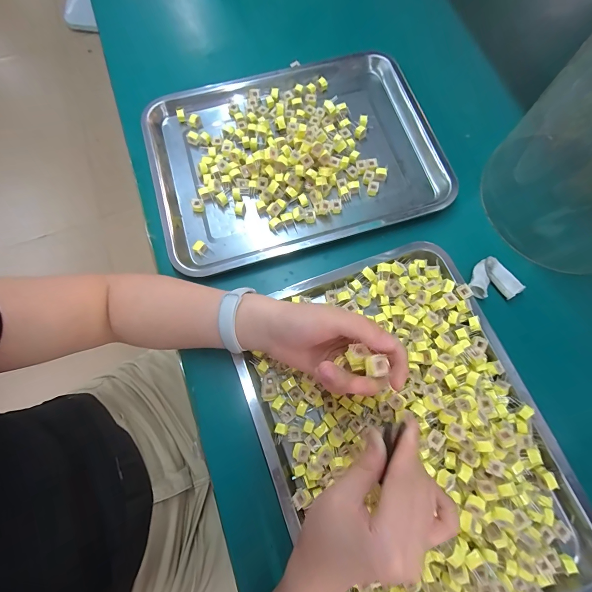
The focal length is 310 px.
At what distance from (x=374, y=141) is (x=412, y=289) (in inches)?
9.22

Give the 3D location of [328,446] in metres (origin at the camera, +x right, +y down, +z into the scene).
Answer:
(0.035, 0.160, 0.333)

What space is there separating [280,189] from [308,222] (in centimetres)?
6.1

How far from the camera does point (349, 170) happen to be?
440 mm

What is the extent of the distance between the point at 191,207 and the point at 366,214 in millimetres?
244

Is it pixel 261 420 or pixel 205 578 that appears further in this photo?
pixel 205 578

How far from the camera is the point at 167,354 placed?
55.3 centimetres

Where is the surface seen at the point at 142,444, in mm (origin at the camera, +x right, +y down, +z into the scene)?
(-212, 205, 431)

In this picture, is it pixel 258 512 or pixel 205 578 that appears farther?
pixel 205 578

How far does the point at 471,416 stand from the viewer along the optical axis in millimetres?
310

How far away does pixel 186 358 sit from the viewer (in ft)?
1.228

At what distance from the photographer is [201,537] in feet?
1.500

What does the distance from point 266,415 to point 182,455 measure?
21.8cm

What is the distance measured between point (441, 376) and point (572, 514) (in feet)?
0.626

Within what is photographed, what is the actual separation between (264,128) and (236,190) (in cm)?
9.9

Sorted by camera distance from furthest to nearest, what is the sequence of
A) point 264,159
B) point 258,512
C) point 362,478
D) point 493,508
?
1. point 264,159
2. point 258,512
3. point 493,508
4. point 362,478

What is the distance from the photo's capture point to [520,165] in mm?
382

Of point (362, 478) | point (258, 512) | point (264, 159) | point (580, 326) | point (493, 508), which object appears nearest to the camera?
point (362, 478)

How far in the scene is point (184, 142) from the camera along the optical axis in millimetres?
462

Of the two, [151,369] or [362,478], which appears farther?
[151,369]

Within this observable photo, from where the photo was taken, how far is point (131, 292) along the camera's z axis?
34.3 centimetres

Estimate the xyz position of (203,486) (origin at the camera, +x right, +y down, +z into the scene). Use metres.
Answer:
(-0.141, 0.293, 0.480)

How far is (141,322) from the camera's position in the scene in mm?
328
